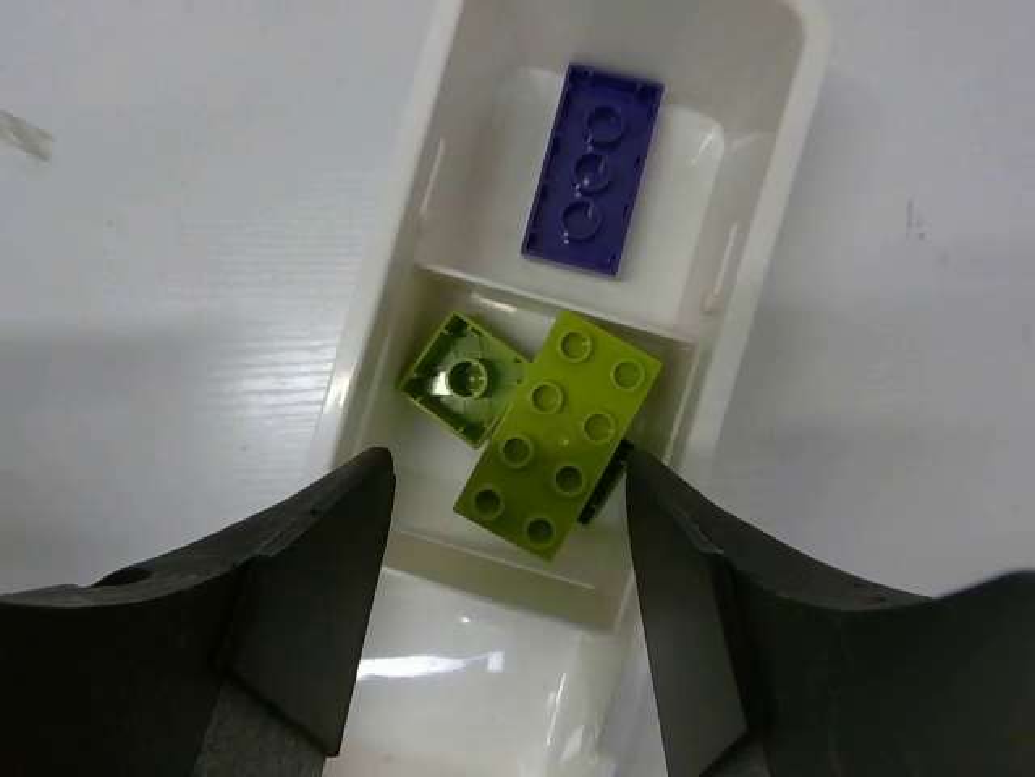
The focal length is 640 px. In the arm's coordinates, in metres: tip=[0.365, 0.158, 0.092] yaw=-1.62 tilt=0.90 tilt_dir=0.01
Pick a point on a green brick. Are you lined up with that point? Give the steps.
Green brick: pixel (540, 468)
Where the gripper would land if lowered vertically: (516, 457)
Offset right in the image ≈ 0.007 m
Offset up in the image ≈ -0.003 m
Image right, in the arm's axes = (cos(yaw), sin(yaw)) = (cos(-1.62), sin(-1.62)) = (-0.049, -0.999)
Image up, in the arm's axes = (-sin(yaw), cos(yaw)) = (0.999, -0.049)
Move = offset right × image right + offset up × image up = 0.007 × (-0.049, -0.999) + (-0.003) × (0.999, -0.049) = (-0.003, -0.007) m
Target = tip + move = (0.365, 0.158) + (-0.003, -0.007) = (0.362, 0.151) m
Distance to move = √((-0.003)² + (-0.007)²) = 0.008 m
Lined up (within 0.02 m)? 0.008 < 0.02, so yes
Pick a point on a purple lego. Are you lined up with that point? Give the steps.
Purple lego: pixel (605, 120)
Where the gripper would land if lowered vertically: (516, 457)
Offset right in the image ≈ 0.026 m
Offset up in the image ≈ 0.106 m
Image right, in the arm's axes = (cos(yaw), sin(yaw)) = (cos(-1.62), sin(-1.62)) = (-0.049, -0.999)
Image up, in the arm's axes = (-sin(yaw), cos(yaw)) = (0.999, -0.049)
Move = offset right × image right + offset up × image up = 0.026 × (-0.049, -0.999) + 0.106 × (0.999, -0.049) = (0.105, -0.031) m
Target = tip + move = (0.365, 0.158) + (0.105, -0.031) = (0.470, 0.127) m
Distance to move = √(0.105² + (-0.031)²) = 0.109 m
Lined up (within 0.02 m)? 0.109 ≥ 0.02, so no
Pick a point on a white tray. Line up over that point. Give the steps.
White tray: pixel (490, 672)
Where the gripper would land if lowered vertically: (516, 457)
Offset right in the image ≈ -0.014 m
Offset up in the image ≈ -0.079 m
Image right, in the arm's axes = (cos(yaw), sin(yaw)) = (cos(-1.62), sin(-1.62)) = (-0.049, -0.999)
Image up, in the arm's axes = (-sin(yaw), cos(yaw)) = (0.999, -0.049)
Move = offset right × image right + offset up × image up = -0.014 × (-0.049, -0.999) + (-0.079) × (0.999, -0.049) = (-0.078, 0.018) m
Target = tip + move = (0.365, 0.158) + (-0.078, 0.018) = (0.287, 0.176) m
Distance to move = √((-0.078)² + 0.018²) = 0.080 m
Lined up before moving (within 0.02 m)? 0.080 ≥ 0.02, so no
